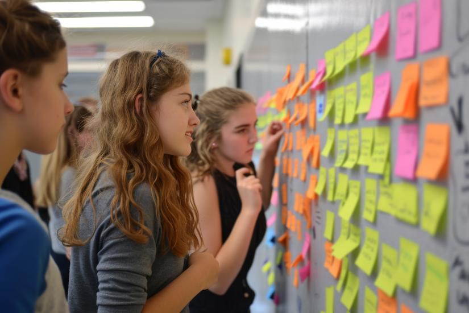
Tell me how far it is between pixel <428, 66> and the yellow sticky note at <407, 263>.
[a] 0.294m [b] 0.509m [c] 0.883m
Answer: a
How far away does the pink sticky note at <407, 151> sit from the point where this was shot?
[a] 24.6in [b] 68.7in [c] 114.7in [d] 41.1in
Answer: d
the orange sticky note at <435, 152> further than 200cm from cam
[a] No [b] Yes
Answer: a
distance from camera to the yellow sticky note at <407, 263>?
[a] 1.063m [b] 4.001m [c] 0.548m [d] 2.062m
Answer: a
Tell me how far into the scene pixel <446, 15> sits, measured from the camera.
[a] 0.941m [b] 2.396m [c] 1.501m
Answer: a
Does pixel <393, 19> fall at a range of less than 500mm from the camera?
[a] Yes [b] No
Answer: b
